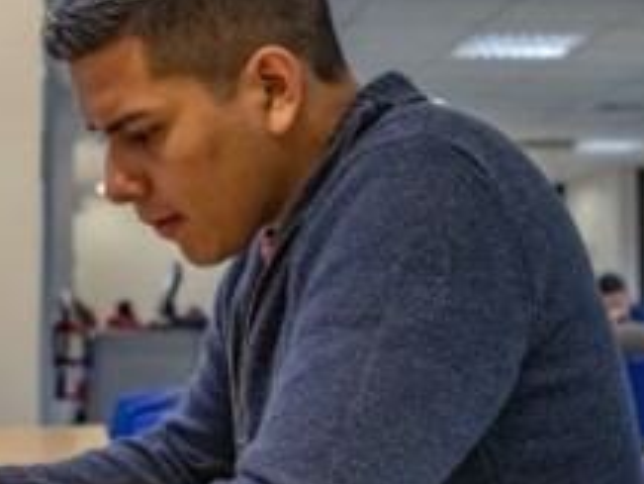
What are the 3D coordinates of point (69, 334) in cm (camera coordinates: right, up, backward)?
(-113, -41, -685)

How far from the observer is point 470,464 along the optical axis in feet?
3.80

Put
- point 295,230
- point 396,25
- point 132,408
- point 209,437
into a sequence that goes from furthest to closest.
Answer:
1. point 396,25
2. point 132,408
3. point 209,437
4. point 295,230

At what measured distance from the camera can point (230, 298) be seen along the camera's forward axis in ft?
4.76

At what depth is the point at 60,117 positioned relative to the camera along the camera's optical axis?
333 inches

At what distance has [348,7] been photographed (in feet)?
26.0

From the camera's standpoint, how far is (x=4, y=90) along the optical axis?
11.7 feet

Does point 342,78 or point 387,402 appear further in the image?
point 342,78

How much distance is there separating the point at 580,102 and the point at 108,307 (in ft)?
26.9

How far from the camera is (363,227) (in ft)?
3.58

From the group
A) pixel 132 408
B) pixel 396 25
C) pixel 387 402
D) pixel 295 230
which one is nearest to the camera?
pixel 387 402

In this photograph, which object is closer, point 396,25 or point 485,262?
point 485,262

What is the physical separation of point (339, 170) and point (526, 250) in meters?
0.16

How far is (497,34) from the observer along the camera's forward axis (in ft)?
29.0

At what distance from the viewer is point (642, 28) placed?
8.66 m

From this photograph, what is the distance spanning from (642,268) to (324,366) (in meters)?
17.2

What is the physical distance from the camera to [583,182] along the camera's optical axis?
19.0m

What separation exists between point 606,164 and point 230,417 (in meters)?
16.2

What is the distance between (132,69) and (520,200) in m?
0.32

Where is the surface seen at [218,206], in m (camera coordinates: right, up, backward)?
(-0.09, 0.03, -1.28)

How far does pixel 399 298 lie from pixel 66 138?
25.7ft

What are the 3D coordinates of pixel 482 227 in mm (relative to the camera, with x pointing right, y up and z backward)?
(111, 11, -1097)

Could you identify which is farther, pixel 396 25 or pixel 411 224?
pixel 396 25
